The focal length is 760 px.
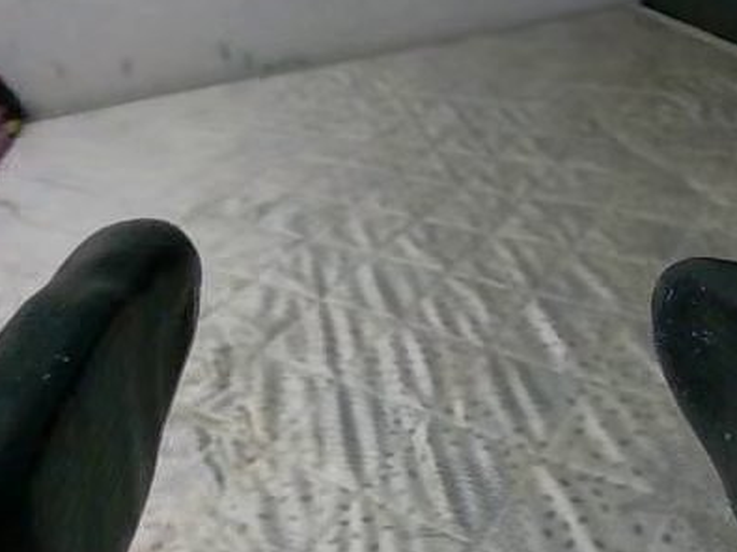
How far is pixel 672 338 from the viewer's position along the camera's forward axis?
0.099 metres

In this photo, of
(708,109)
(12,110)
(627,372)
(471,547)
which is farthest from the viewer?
(12,110)

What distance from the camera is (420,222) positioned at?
909 millimetres

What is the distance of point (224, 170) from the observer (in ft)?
3.638

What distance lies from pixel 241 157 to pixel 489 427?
2.182 ft

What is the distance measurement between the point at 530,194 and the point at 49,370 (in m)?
0.898

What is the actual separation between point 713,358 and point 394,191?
35.45 inches

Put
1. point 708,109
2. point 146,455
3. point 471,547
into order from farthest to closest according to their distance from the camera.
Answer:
1. point 708,109
2. point 471,547
3. point 146,455

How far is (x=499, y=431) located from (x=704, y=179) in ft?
1.573

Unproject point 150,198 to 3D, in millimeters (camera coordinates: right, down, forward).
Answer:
(-308, -110, 1066)

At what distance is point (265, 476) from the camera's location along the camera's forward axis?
618 mm

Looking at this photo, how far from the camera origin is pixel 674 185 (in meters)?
0.900

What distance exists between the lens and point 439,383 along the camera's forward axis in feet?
2.217

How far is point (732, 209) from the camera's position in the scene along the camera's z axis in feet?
2.759

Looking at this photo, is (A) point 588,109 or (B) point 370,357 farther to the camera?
(A) point 588,109

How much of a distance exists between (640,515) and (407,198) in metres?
0.521

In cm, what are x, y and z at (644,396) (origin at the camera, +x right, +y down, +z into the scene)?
(22.9, 9.9, 63.0)

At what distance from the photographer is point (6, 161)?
49.50 inches

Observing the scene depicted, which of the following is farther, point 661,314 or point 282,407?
point 282,407

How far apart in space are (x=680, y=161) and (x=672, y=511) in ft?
1.785

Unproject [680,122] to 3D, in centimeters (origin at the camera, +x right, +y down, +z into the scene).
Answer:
(43.6, -21.6, 103.8)

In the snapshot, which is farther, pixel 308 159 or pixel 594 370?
pixel 308 159

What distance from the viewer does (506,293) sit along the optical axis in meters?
0.771
